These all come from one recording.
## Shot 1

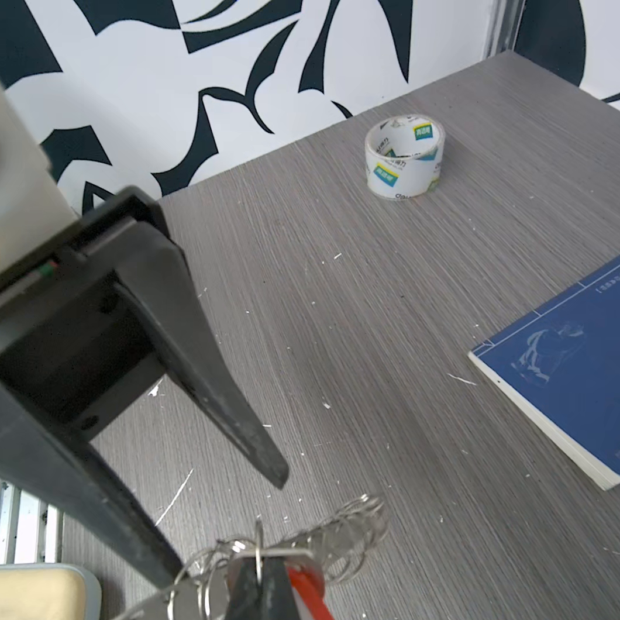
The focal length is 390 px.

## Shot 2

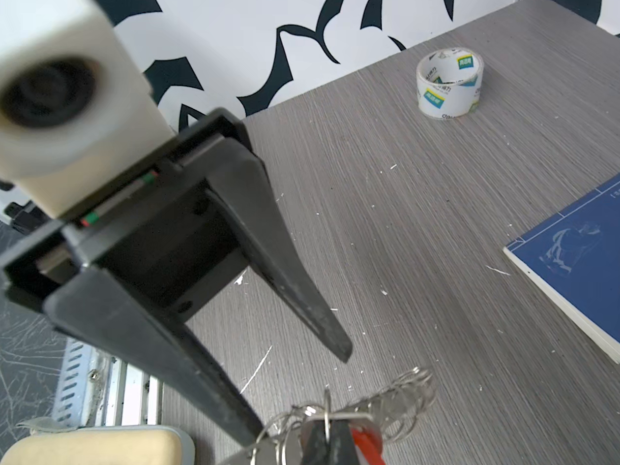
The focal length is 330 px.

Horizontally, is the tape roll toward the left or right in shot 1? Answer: Right.
